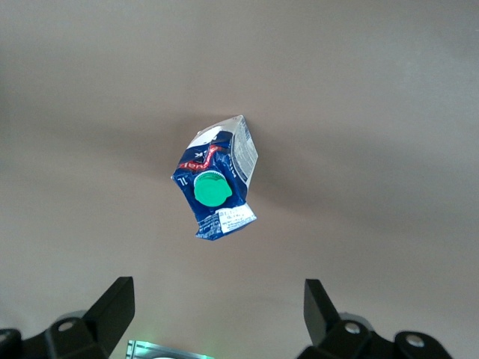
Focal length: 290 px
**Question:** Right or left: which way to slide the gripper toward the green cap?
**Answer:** left

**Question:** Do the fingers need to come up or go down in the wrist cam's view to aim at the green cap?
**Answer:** up

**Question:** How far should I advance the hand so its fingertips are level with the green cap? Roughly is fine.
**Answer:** approx. 10 cm

